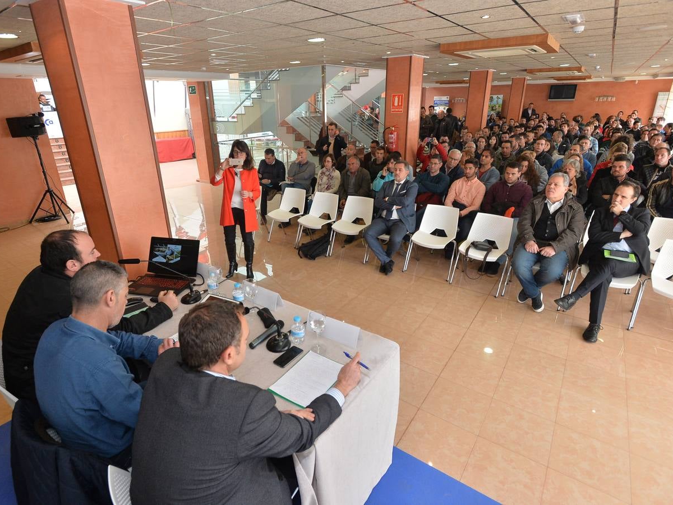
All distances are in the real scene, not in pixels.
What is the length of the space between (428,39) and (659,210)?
3.76 m

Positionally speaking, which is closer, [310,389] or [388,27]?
[310,389]

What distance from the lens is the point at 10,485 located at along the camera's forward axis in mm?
2227

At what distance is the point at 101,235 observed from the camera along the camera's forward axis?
365 cm

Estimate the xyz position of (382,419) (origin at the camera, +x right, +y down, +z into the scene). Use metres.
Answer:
(0.26, 0.94, 2.17)

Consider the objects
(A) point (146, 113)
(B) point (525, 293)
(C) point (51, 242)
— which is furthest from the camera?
(B) point (525, 293)

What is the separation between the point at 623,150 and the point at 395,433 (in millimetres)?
5636

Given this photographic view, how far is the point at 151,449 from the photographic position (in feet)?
4.30

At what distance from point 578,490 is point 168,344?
8.40 feet

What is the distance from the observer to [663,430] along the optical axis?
9.05ft

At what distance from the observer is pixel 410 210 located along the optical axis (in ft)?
17.6

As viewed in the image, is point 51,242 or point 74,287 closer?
point 74,287

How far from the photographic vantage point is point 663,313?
4224mm

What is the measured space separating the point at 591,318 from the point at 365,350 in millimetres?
2841

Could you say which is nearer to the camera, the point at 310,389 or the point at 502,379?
the point at 310,389

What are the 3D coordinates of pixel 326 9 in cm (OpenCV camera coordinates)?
(-10, -234, 372)

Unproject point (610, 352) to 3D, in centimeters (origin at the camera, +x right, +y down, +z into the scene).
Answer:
(250, 91, 359)

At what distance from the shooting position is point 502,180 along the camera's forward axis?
5.23 metres

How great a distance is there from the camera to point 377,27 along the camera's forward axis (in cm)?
467

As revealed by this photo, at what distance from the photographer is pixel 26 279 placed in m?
2.19

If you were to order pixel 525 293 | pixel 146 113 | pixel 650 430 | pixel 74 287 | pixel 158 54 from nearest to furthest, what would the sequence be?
pixel 74 287 < pixel 650 430 < pixel 146 113 < pixel 525 293 < pixel 158 54

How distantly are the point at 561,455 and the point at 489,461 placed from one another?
1.59 ft

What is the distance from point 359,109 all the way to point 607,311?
9535mm
